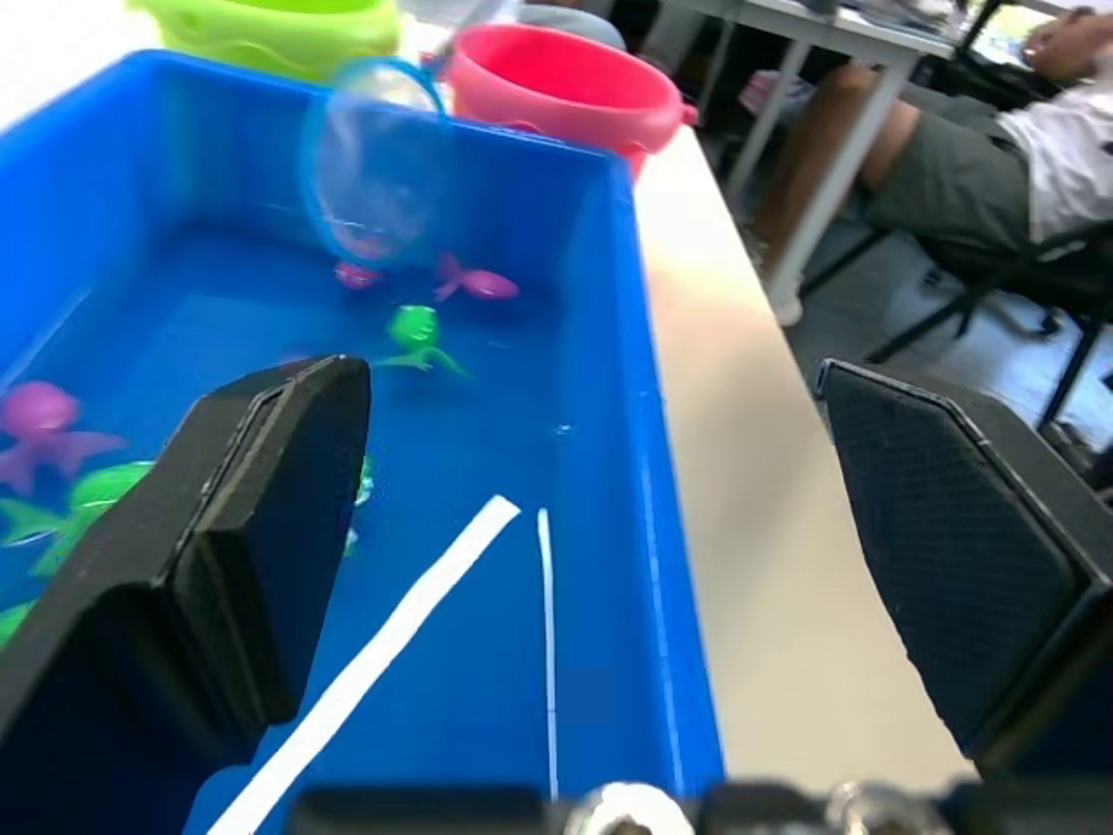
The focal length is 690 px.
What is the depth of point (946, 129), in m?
1.195
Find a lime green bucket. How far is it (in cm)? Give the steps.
Position in the image: (299, 39)
Opposite edges: (164, 40), (397, 40)
Apparent size = 397 - 164 = 233 px
True size ≈ 9.5 cm
Depth = focal length × true size / apparent size = 690 × 9.5 / 233 = 28.1 cm
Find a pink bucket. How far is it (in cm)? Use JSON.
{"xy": [550, 68], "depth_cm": 36.8}
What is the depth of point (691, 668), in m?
0.122
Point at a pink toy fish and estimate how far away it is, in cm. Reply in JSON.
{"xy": [37, 409], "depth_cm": 19.2}
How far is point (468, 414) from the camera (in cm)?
24.3
